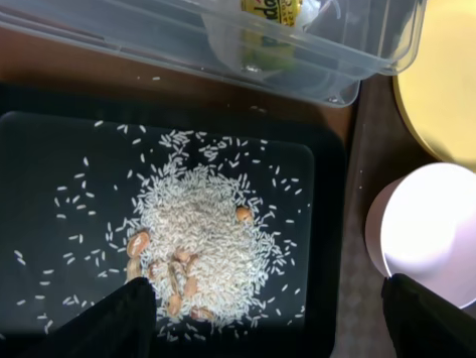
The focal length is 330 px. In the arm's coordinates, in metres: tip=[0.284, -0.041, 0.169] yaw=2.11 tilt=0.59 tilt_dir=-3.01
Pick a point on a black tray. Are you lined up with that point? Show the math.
Black tray: pixel (14, 124)
Going straight down, the gripper lands at: (209, 236)
Offset right in the image ≈ -0.143 m
Offset up in the image ≈ 0.081 m
Image right, in the arm's axes = (cos(yaw), sin(yaw)) = (cos(2.11), sin(2.11)) = (-0.513, 0.858)
Image up, in the arm's axes = (-sin(yaw), cos(yaw)) = (-0.858, -0.513)
Move = offset right × image right + offset up × image up = -0.143 × (-0.513, 0.858) + 0.081 × (-0.858, -0.513) = (0.004, -0.164) m
Goal = tip + move = (0.284, -0.041) + (0.004, -0.164) = (0.288, -0.205) m
Distance to move = √(0.004² + (-0.164)²) = 0.164 m
Lined up (within 0.02 m)? 0.164 ≥ 0.02, so no
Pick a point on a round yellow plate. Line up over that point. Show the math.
Round yellow plate: pixel (475, 87)
Going straight down, the gripper lands at: (209, 236)
Offset right in the image ≈ 0.269 m
Offset up in the image ≈ 0.149 m
Image right, in the arm's axes = (cos(yaw), sin(yaw)) = (cos(2.11), sin(2.11)) = (-0.513, 0.858)
Image up, in the arm's axes = (-sin(yaw), cos(yaw)) = (-0.858, -0.513)
Move = offset right × image right + offset up × image up = 0.269 × (-0.513, 0.858) + 0.149 × (-0.858, -0.513) = (-0.266, 0.154) m
Goal = tip + move = (0.284, -0.041) + (-0.266, 0.154) = (0.018, 0.113) m
Distance to move = √((-0.266)² + 0.154²) = 0.307 m
Lined up already (within 0.02 m)? 0.307 ≥ 0.02, so no
